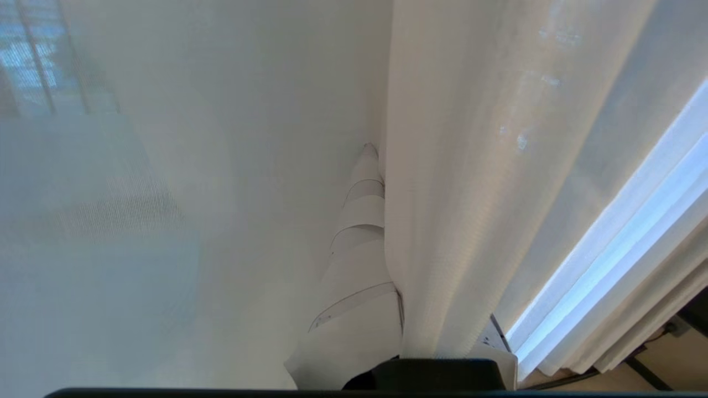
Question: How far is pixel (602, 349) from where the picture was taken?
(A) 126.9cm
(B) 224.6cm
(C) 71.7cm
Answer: A

